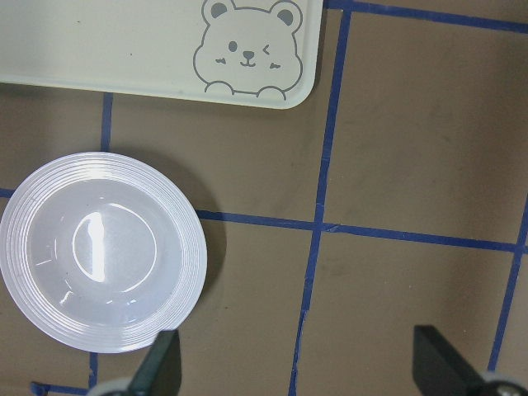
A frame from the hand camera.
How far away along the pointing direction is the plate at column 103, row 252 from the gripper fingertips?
27.2cm

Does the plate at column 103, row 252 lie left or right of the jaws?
left

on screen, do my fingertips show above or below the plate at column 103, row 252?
below

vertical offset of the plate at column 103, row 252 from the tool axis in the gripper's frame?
down: 3.4cm

